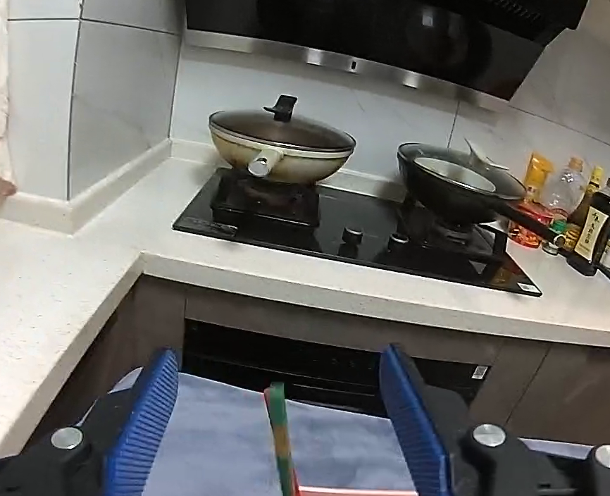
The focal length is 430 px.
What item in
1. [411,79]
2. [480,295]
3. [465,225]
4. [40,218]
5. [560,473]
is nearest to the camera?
[560,473]

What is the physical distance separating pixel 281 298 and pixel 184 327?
0.192 meters

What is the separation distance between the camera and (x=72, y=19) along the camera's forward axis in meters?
0.520

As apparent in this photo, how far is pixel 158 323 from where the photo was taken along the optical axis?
0.737 m

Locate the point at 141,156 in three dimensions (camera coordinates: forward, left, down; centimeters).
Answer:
(95.8, 38.6, -21.6)

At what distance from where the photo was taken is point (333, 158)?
85.2cm

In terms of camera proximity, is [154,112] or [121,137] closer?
[121,137]

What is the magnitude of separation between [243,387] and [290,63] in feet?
2.707

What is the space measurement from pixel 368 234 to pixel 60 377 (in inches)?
26.56

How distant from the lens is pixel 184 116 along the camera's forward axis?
115.7 centimetres

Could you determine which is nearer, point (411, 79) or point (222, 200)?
point (222, 200)

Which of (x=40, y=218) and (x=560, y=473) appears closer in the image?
(x=560, y=473)

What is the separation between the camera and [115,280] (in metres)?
0.575

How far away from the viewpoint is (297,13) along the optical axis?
3.059 ft

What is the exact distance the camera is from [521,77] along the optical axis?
977mm

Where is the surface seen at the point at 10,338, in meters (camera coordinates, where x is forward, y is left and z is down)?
(0.406, 0.336, 0.107)

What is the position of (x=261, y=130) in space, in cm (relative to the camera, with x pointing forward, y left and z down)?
(84.1, 8.5, -23.4)

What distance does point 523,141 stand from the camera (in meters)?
1.170

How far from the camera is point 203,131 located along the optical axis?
1.176m

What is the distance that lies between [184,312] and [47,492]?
691 millimetres

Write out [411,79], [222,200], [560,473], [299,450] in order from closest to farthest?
[560,473]
[299,450]
[222,200]
[411,79]

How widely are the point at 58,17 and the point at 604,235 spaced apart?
4.274 ft

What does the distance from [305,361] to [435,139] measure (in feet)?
2.474
